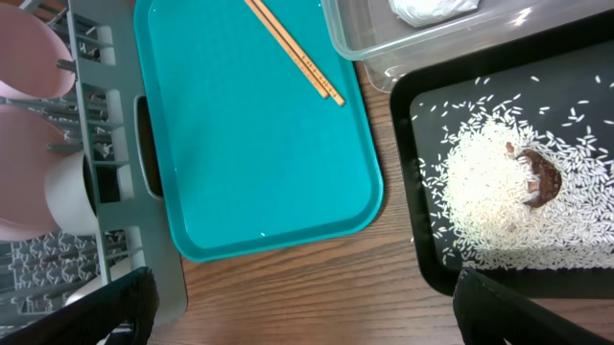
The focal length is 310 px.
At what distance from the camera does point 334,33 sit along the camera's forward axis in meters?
0.225

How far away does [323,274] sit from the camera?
1.128 feet

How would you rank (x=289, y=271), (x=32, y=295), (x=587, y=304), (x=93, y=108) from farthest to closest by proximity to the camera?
1. (x=32, y=295)
2. (x=93, y=108)
3. (x=289, y=271)
4. (x=587, y=304)

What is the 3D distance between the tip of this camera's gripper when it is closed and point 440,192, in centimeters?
22.6

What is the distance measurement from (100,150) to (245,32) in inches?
9.34

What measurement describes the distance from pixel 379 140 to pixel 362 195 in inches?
2.32

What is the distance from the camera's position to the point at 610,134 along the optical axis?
0.749 feet

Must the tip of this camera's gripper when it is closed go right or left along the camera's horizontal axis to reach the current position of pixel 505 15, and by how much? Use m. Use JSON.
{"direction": "right", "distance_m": 0.130}

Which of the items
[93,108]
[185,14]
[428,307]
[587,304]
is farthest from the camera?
[185,14]

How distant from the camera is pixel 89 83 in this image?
1.289ft

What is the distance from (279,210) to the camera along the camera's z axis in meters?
0.367

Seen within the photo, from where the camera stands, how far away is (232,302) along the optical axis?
1.331ft

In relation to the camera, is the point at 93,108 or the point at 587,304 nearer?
the point at 587,304

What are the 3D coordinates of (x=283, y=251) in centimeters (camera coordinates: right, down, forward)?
(-2.5, 9.5, 36.8)

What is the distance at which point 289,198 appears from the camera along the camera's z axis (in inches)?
14.19

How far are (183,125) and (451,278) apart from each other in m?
0.379

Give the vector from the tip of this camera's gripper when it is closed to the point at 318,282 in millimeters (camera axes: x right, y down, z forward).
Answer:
(17, 89, 252)

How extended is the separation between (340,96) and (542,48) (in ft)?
0.563

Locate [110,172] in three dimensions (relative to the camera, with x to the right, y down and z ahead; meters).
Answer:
(-0.247, 0.002, 0.395)

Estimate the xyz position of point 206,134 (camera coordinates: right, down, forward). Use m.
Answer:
(-0.131, -0.049, 0.418)

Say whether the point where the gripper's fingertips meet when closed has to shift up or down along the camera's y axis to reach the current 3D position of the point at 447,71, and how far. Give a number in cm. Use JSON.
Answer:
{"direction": "up", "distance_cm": 11.8}

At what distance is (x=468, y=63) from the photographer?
0.247 meters

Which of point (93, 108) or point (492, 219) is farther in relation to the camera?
point (93, 108)

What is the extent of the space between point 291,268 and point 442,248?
0.168 meters

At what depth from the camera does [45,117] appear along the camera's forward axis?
47.1 centimetres

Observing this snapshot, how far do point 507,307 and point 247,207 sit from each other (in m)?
0.340

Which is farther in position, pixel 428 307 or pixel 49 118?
pixel 49 118
